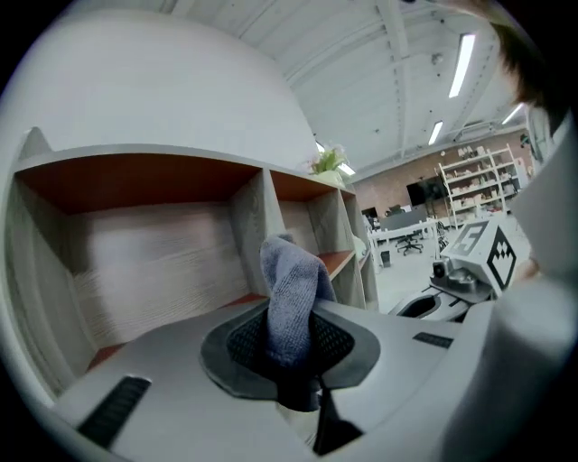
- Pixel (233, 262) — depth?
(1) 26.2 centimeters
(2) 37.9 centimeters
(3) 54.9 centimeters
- 1
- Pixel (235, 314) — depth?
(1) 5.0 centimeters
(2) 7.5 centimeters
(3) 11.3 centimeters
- 2
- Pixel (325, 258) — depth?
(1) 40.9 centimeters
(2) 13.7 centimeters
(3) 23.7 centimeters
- 1
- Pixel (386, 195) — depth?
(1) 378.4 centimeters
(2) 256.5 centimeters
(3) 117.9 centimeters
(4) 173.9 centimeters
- 1
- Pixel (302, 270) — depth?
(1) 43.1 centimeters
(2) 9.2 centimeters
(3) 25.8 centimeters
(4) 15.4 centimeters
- 2
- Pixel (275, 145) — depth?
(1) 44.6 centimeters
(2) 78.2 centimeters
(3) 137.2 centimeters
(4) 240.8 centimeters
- 1
